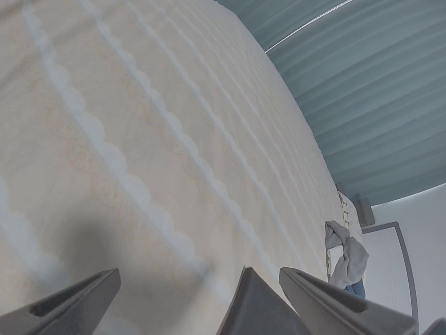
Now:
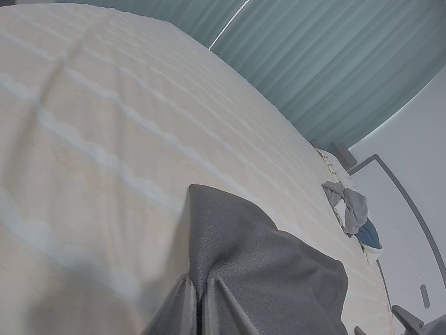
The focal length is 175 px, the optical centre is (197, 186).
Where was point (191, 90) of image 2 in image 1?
[200, 48]
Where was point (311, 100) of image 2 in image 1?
[352, 140]
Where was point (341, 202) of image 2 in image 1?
[338, 248]
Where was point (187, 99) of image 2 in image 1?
[185, 49]
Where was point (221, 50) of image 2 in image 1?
[278, 57]
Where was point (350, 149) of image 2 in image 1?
[373, 207]
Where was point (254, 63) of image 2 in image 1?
[307, 82]
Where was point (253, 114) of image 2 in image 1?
[274, 111]
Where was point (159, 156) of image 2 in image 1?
[95, 59]
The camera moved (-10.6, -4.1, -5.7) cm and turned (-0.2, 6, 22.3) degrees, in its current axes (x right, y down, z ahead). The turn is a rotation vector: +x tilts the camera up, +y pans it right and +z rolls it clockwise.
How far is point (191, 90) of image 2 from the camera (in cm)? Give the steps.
In image 1: (200, 48)
Lens distortion: too large to triangulate
Depth: about 31.4 cm
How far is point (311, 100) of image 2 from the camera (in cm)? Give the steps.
In image 1: (352, 140)
Lens distortion: too large to triangulate
Depth: about 128.1 cm
